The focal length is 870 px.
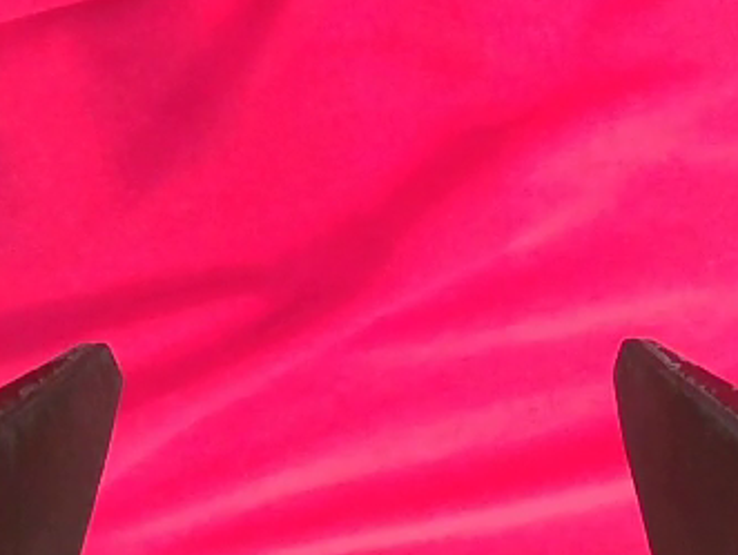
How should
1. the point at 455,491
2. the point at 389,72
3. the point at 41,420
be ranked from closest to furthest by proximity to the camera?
the point at 41,420
the point at 389,72
the point at 455,491

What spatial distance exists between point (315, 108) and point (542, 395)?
100mm

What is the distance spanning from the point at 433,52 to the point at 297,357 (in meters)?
0.082

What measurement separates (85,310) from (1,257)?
23 millimetres

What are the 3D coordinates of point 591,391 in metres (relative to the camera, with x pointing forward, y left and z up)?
(0.241, -0.062, -0.031)

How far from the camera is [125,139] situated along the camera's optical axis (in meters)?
0.199

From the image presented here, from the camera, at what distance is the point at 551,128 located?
216mm

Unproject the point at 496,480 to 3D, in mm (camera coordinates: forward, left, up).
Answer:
(243, -35, -56)

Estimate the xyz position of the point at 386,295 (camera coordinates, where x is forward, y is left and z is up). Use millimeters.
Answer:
(221, -5, -4)

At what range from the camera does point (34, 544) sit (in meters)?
0.114

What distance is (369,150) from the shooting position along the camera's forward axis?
8.25 inches

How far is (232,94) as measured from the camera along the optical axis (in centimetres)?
20.0

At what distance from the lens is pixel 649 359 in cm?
13.4

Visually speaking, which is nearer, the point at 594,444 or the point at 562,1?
the point at 562,1

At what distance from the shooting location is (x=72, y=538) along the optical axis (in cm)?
12.9

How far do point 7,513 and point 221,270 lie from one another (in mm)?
110

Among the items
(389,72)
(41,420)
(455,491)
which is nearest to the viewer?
(41,420)

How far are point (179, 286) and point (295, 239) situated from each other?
3.0 centimetres

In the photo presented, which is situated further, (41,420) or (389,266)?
(389,266)

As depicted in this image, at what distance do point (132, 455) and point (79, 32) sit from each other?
104 mm

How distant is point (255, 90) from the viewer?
0.201 meters

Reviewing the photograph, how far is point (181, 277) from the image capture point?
211 mm

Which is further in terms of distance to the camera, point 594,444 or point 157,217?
point 594,444
